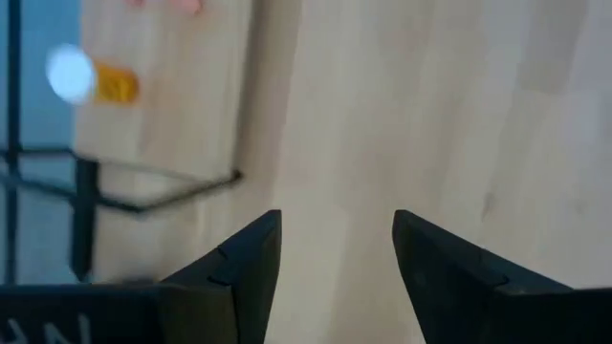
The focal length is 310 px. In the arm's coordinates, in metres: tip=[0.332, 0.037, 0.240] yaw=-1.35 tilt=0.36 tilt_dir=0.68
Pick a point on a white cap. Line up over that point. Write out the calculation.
White cap: at (71, 70)
Spot straight below the gripper: (354, 186)
Gap right in the picture ≈ -0.251 m
Gap up in the picture ≈ 0.112 m
Picture right, in the arm's axes = (cos(yaw), sin(yaw)) = (cos(-1.35), sin(-1.35)) = (0.219, -0.976)
Picture up, in the arm's axes = (-sin(yaw), cos(yaw)) = (0.976, 0.219)
Move = gap right × picture right + gap up × picture up = -0.251 × (0.219, -0.976) + 0.112 × (0.976, 0.219) = (0.054, 0.270) m
Goal = tip + move = (0.332, 0.037) + (0.054, 0.270) = (0.386, 0.307) m
Length of the move = √(0.054² + 0.270²) = 0.275 m
Lined up already (within 0.02 m)? 0.275 ≥ 0.02, so no
